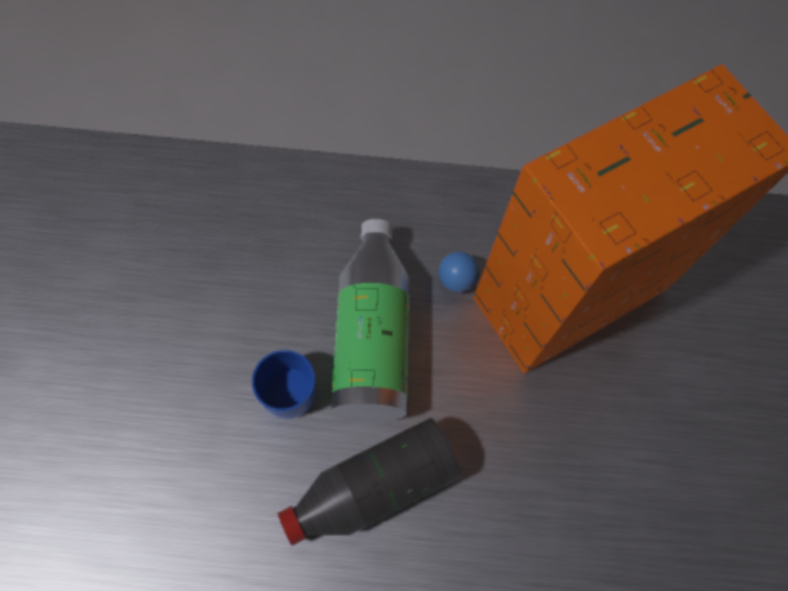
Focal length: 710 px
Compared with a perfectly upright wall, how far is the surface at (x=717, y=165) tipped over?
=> 90°
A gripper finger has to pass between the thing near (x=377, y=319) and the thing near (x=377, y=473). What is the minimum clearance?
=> 1.2 centimeters
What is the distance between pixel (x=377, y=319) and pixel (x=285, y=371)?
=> 11.1 centimeters
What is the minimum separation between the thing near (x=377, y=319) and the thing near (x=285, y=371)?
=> 1.5 centimeters
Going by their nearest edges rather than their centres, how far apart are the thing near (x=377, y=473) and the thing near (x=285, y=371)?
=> 5.7 centimeters
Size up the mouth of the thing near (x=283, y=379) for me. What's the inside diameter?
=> 5.1 centimeters
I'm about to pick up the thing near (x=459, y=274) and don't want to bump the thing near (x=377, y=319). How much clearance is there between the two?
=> 3.3 centimeters
